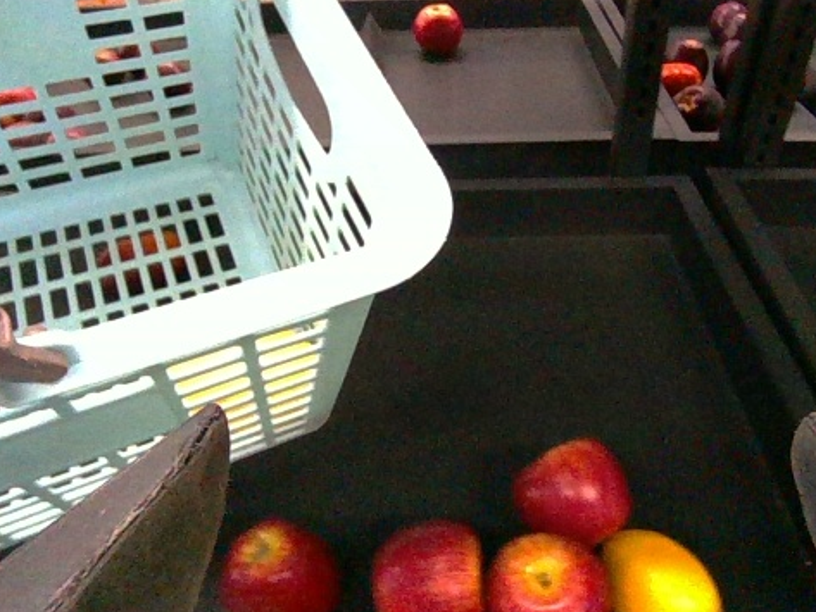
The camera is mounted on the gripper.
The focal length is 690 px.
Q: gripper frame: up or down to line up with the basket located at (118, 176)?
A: down
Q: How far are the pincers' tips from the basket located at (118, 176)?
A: 41 cm
